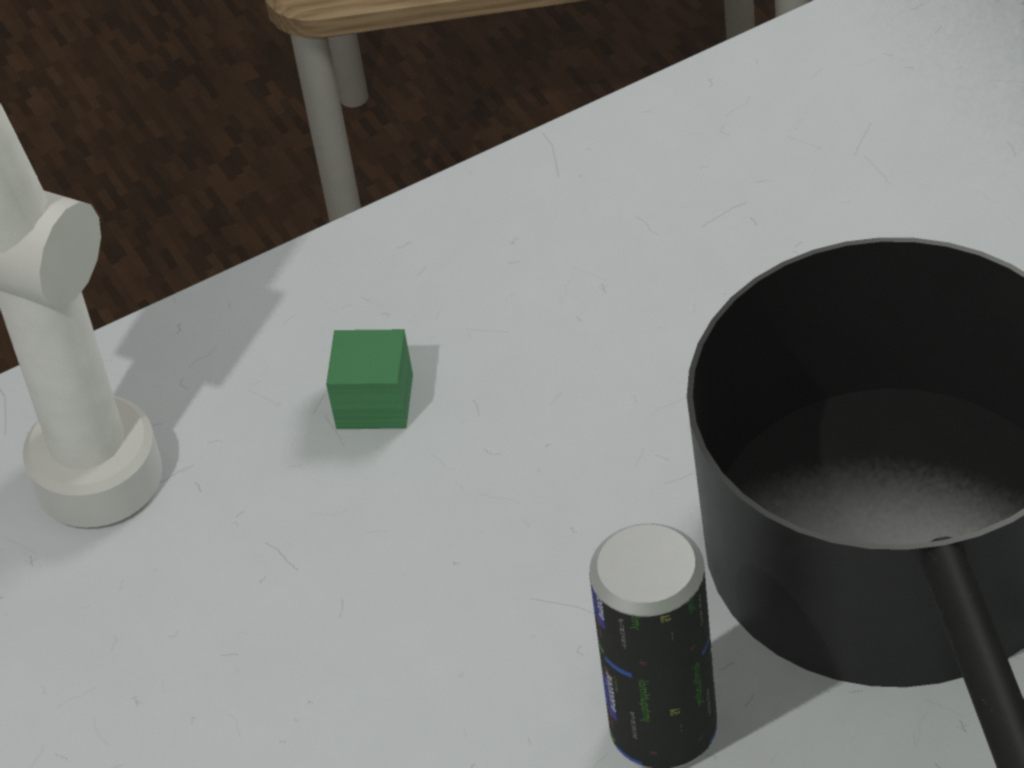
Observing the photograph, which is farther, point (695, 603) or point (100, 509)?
point (100, 509)

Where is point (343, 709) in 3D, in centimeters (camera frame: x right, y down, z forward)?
(-8.4, 16.3, 147.9)

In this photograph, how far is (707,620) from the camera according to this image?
1376 millimetres

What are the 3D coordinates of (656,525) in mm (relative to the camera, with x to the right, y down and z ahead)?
(67, 65, 1365)

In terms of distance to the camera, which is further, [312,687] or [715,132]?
[715,132]

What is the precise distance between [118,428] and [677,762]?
352mm

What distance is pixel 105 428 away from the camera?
154.1cm

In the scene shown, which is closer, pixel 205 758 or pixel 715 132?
pixel 205 758

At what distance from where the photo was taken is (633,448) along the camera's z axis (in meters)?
1.571

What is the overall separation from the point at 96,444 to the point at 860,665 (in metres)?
0.414

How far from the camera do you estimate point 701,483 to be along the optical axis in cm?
144.8

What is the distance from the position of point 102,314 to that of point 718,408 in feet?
4.263

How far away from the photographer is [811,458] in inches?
61.01

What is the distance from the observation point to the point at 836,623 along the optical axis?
1423 mm

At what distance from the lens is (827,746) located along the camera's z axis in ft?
4.712

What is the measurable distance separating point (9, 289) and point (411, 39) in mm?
1511

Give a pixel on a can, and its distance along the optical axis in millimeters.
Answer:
(654, 644), 1354 millimeters

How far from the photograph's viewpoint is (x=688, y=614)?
4.424ft
